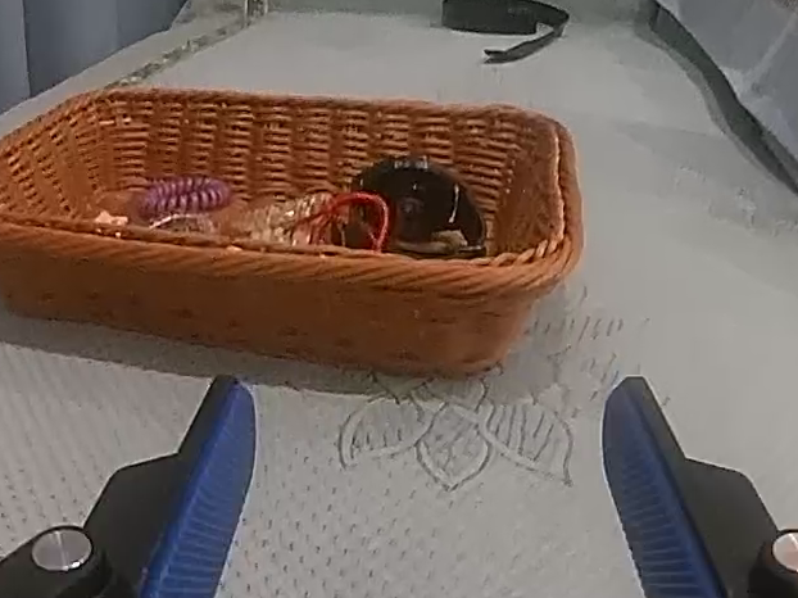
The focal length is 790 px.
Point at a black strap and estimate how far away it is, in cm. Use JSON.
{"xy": [470, 13], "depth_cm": 110.5}
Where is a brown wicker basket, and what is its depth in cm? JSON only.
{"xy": [426, 326], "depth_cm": 28.9}
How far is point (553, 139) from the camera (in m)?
0.385
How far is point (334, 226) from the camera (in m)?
0.353
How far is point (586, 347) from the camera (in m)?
0.338
